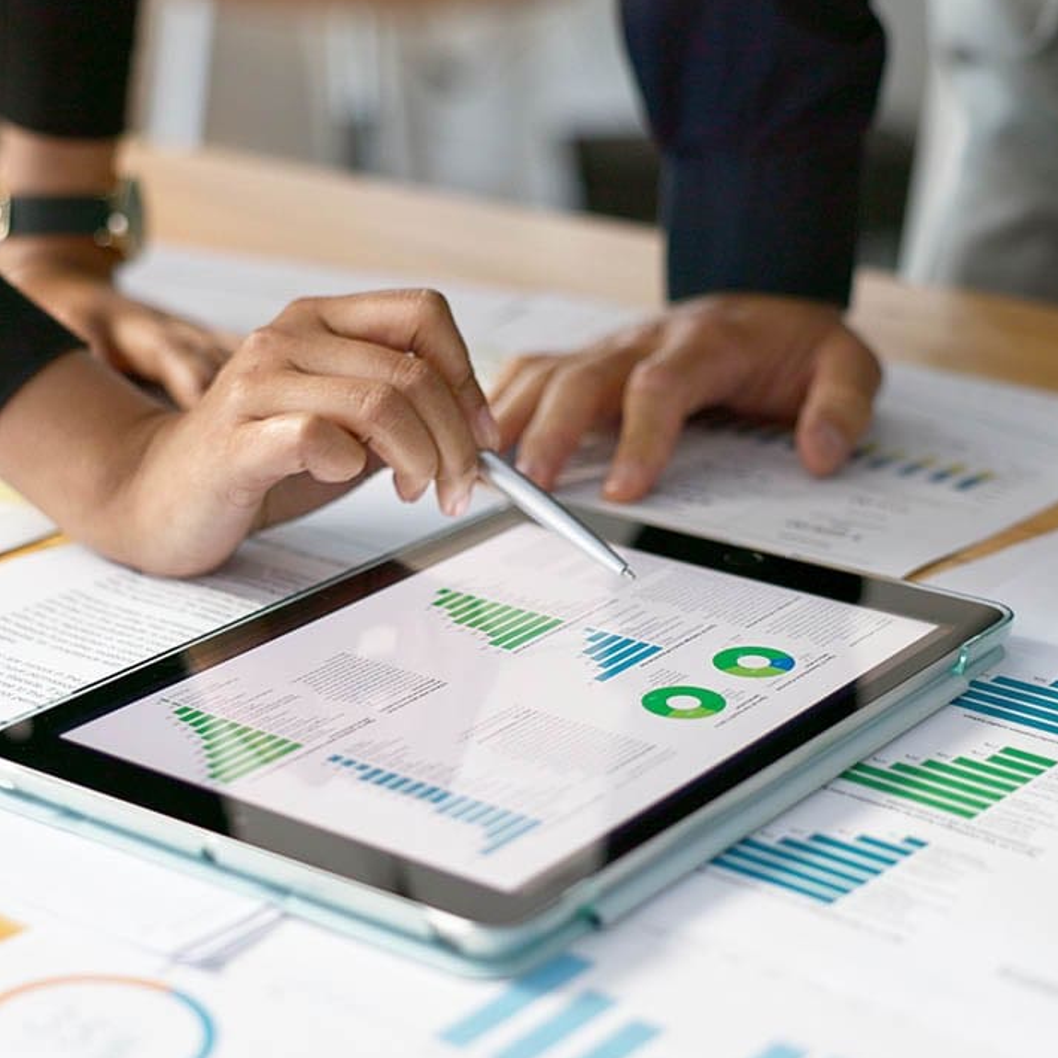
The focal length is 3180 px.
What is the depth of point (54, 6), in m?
1.219
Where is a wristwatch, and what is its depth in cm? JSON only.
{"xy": [70, 218], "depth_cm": 119.9}
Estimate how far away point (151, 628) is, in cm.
89.4
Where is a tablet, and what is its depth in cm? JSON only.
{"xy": [498, 724], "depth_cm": 80.3}
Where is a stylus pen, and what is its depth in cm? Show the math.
Location: (549, 511)
Endpoints: (477, 456), (632, 577)
Apparent size = sqrt((632 - 477)^2 + (577 - 456)^2) = 197 px
Real size: about 5.7 cm
Distance from the camera = focal length * real size / apparent size = 3180 * 5.7 / 197 = 92.0 cm
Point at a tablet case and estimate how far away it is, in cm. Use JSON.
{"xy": [602, 885], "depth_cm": 73.3}
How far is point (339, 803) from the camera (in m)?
0.763
